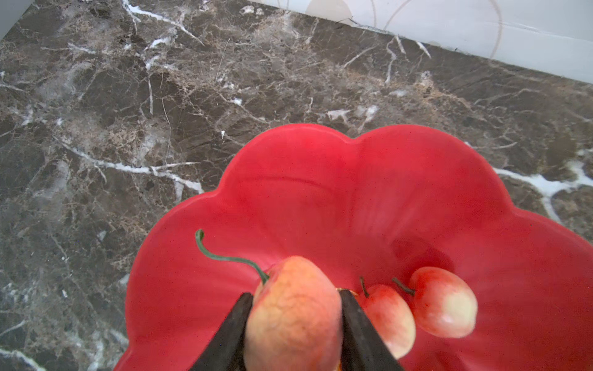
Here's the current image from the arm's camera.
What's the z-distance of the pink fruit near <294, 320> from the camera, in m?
0.069 metres
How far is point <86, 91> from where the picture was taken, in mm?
229 millimetres
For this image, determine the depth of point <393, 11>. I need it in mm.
201 millimetres
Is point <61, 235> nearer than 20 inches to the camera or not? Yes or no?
Yes
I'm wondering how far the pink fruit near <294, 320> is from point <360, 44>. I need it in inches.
8.9 inches
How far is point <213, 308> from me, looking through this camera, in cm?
13.9 centimetres
